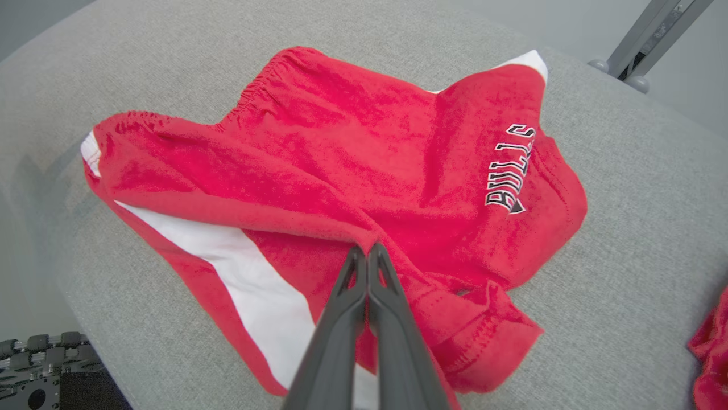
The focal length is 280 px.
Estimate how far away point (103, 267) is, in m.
0.20
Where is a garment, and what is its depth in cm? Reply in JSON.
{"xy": [350, 158], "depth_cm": 17.5}
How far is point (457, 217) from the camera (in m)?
0.16
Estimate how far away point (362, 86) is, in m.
0.21
